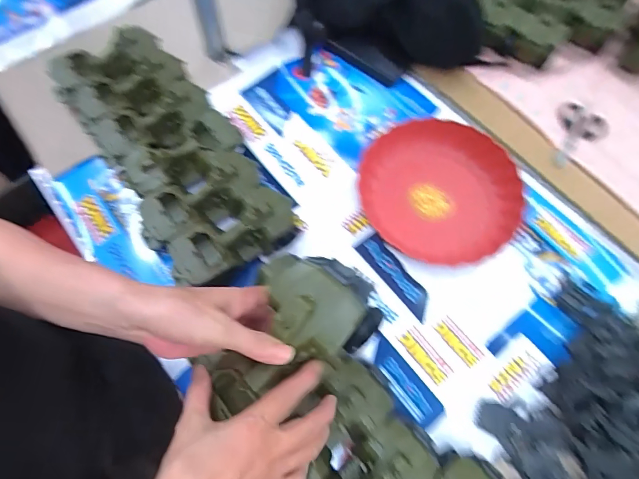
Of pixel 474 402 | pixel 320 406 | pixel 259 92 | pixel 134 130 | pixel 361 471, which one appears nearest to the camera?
pixel 320 406

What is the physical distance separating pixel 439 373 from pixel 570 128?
473 millimetres

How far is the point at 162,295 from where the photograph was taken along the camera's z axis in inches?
11.14

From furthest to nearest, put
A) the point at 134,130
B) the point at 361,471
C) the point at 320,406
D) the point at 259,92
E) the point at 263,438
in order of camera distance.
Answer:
the point at 259,92
the point at 134,130
the point at 361,471
the point at 320,406
the point at 263,438

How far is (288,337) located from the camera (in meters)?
0.297

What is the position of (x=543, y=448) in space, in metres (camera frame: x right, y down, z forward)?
(0.266, 0.249, 0.470)

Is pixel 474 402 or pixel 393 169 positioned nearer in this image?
pixel 474 402

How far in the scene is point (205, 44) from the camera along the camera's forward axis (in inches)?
29.21

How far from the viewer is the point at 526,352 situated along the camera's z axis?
1.777 ft

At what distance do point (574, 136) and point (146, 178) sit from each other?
688mm

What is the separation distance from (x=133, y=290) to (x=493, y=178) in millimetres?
550

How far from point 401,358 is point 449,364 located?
66mm

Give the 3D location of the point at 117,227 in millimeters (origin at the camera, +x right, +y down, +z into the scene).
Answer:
(-315, -19, 597)

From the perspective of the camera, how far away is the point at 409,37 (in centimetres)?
71.1

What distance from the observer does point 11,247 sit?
29.8 cm

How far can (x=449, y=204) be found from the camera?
0.631 m

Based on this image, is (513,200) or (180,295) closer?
(180,295)

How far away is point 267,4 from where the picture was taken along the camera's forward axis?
2.859 feet

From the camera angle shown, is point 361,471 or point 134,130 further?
point 134,130

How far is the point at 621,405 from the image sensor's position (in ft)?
1.469

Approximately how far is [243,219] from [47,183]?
342 millimetres

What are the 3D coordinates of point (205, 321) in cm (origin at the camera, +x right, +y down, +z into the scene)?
(-8.2, 5.9, 27.6)

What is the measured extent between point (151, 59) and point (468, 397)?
0.673m
